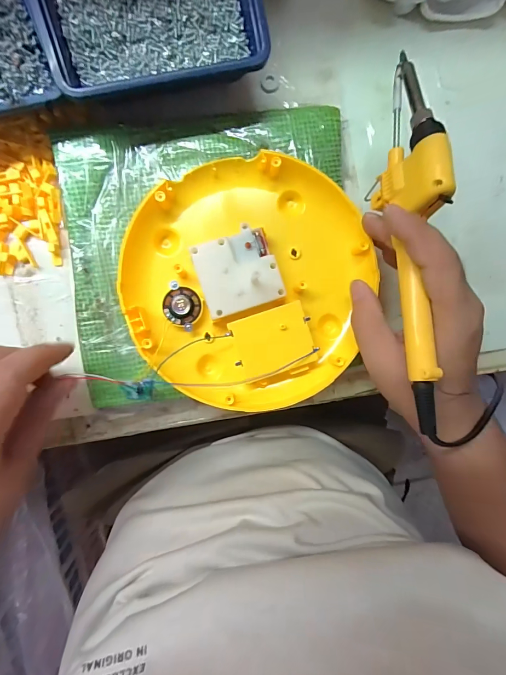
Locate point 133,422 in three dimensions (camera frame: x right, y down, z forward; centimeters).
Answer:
(-10.2, 7.3, 27.1)

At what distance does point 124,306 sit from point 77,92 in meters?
0.138

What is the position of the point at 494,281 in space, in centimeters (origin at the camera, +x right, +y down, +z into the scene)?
(22.9, -5.3, 30.0)

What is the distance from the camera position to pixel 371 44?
268 mm

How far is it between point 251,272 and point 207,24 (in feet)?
0.579

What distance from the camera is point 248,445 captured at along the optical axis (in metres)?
0.323

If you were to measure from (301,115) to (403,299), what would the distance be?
17.4 centimetres

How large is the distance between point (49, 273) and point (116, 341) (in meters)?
0.079

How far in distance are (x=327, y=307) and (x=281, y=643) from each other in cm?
21.4

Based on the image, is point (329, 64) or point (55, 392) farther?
point (329, 64)

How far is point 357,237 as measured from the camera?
24.1 cm

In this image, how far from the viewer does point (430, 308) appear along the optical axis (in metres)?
0.193

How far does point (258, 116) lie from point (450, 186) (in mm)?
160

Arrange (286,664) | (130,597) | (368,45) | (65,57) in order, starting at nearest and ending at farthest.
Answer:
(286,664) → (65,57) → (130,597) → (368,45)

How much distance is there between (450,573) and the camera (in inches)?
7.60

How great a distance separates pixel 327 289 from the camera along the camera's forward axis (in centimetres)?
25.1

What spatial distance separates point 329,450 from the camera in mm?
332

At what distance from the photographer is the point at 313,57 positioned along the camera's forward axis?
0.268 metres

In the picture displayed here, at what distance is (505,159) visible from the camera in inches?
11.47

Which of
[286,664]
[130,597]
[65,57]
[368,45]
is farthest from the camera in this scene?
[368,45]

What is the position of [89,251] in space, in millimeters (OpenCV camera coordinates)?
(-127, -67, 245)

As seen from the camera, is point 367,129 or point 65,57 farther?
point 367,129

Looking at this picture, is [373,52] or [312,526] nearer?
[312,526]
